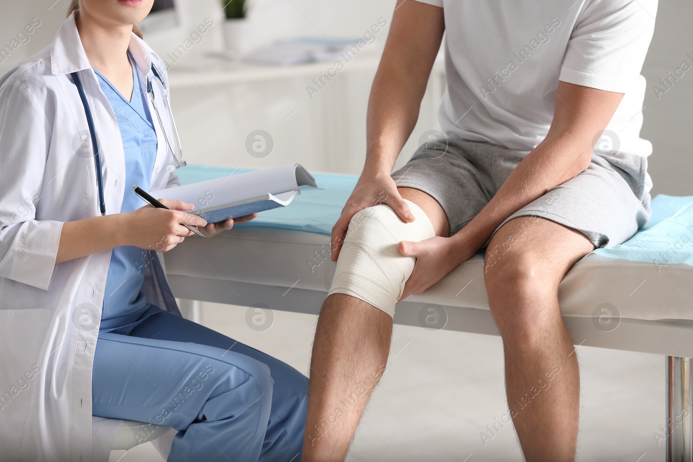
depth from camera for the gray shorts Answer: Around 1.73m
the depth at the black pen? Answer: Around 1.61m
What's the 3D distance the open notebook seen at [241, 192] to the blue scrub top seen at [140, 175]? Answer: Around 0.19m
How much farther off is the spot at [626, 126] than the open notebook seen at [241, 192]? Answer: Around 0.27m
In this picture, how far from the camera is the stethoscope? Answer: Around 1.62m
